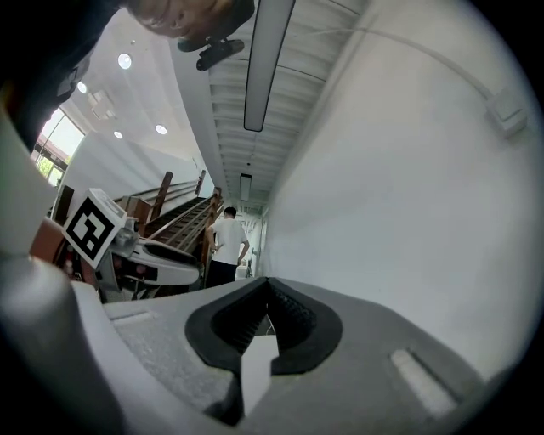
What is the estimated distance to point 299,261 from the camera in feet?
3.419

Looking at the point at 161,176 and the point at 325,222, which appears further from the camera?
the point at 161,176

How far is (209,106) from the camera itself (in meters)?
1.161

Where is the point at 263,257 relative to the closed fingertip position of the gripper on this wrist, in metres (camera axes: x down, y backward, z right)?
(0.994, -2.839, -0.093)

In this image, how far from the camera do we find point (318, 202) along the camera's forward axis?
890 mm

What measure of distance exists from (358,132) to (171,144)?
3536 millimetres

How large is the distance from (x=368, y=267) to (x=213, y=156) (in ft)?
7.571

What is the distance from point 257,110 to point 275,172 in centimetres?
157.8

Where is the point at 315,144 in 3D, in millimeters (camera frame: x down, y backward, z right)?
(-614, -1023, 432)

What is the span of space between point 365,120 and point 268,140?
1503mm

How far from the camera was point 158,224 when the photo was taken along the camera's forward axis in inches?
96.49

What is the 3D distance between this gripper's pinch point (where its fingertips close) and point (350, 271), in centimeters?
56.5

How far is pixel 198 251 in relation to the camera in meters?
2.659

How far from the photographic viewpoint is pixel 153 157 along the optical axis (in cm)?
225.9

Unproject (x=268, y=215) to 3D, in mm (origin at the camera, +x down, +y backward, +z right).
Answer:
(61, -3166, 21)

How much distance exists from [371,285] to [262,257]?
2908 mm

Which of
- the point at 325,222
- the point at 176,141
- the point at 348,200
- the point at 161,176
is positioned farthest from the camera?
the point at 161,176

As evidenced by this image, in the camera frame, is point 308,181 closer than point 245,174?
Yes

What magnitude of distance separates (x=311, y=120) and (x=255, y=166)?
4.723 ft

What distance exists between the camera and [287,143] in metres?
1.747

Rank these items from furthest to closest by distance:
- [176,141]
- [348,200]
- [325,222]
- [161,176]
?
[161,176], [176,141], [325,222], [348,200]

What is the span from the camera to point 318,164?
0.956 metres

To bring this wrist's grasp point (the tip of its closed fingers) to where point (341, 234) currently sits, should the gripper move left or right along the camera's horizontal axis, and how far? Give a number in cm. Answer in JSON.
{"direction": "right", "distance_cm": 38.4}

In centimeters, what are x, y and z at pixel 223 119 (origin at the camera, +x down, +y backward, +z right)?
(-122.4, -141.4, -56.5)

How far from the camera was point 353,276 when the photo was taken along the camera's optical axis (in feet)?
1.494

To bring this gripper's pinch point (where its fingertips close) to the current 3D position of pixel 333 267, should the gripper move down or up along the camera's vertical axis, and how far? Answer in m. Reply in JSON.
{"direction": "down", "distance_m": 0.233}

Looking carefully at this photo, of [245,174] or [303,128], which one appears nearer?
[303,128]
